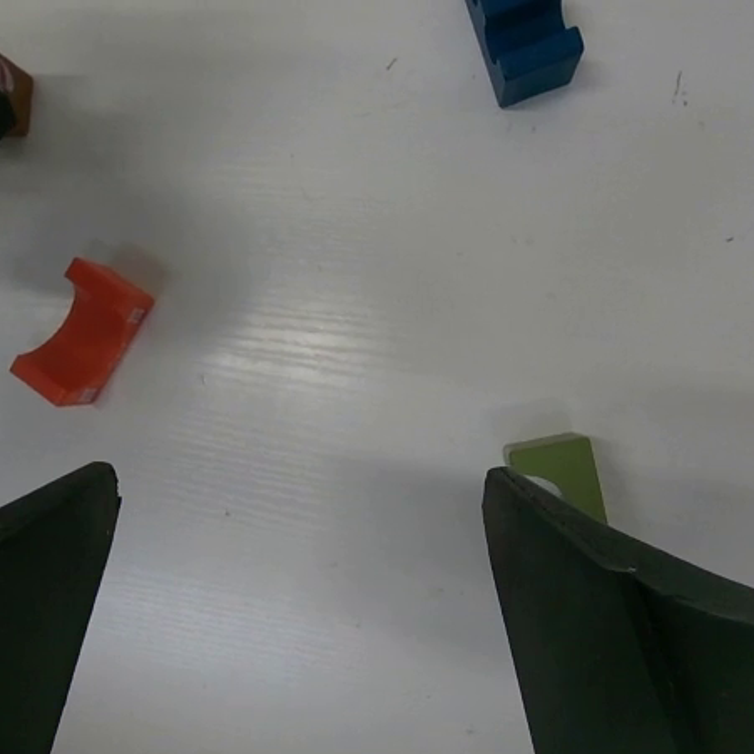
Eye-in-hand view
If this image were shown on a transparent display and viewed from its back, is the orange-red block at (76, 363) to the right or left of the dark blue block at (532, 54)?
Right
Sweeping the dark blue block at (532, 54) closer to the orange-red block at (76, 363): fingers go on which side of the dark blue block at (532, 54), left or right, in the camera view?
Right
If you crop this photo from the top edge downward, is the orange-red block at (76, 363) the last of the two to be cut away, compared with the dark blue block at (532, 54)?
Yes
